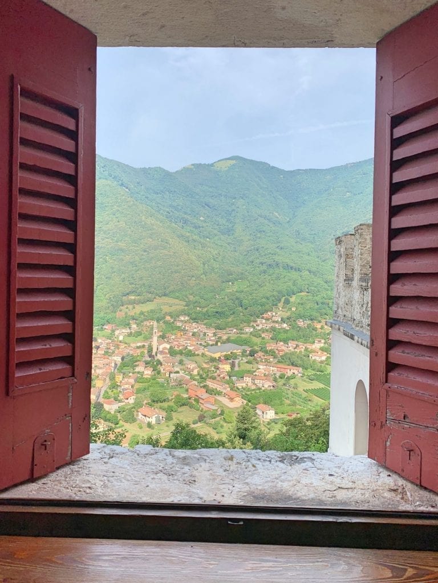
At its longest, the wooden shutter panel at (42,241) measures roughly 777 mm.
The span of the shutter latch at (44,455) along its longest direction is 117 mm.
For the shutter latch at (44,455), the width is 56 mm.
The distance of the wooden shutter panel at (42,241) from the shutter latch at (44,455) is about 565 mm.
